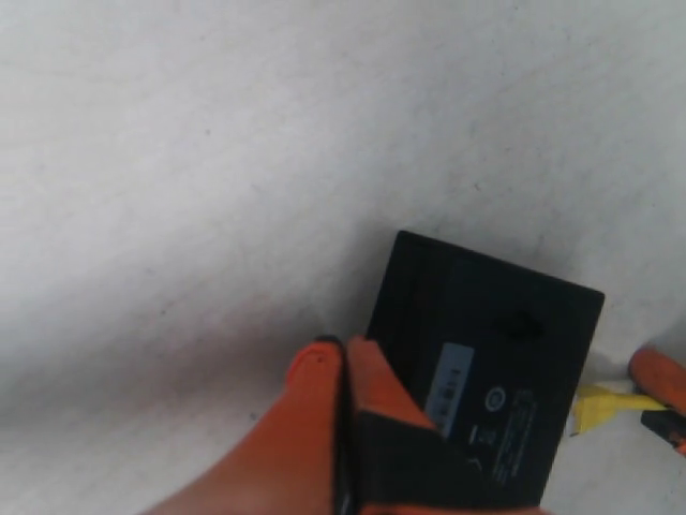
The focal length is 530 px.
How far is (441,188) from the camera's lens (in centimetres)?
14.3

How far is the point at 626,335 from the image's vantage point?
0.624 ft

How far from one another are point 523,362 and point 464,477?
62 millimetres

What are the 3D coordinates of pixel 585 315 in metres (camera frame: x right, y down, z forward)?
(0.061, 0.020, 0.132)

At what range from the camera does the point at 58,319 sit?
0.106m

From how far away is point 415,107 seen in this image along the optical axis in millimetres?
136

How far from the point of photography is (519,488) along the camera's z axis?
0.423 ft

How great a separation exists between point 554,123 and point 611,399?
96mm

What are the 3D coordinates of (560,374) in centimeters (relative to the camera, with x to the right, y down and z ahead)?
(5.4, 3.5, 13.0)

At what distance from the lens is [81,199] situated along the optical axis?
0.341 ft

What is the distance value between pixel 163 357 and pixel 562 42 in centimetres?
13.8

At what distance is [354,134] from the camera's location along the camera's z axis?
0.423 feet

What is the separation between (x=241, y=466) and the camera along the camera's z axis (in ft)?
0.223

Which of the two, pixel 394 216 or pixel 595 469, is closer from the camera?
pixel 394 216

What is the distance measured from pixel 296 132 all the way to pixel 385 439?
0.072m

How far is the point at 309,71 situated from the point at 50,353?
0.081 metres

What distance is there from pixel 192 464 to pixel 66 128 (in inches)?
3.09

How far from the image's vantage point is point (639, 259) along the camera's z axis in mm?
186

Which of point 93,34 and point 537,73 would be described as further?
point 537,73

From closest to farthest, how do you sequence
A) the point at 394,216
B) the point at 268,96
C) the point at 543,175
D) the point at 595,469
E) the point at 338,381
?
1. the point at 338,381
2. the point at 268,96
3. the point at 394,216
4. the point at 543,175
5. the point at 595,469

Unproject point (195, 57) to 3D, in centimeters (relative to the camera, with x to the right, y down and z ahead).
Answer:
(-3.0, -3.6, 11.0)

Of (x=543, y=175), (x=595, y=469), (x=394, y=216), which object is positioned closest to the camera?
(x=394, y=216)

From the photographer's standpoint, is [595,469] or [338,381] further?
[595,469]
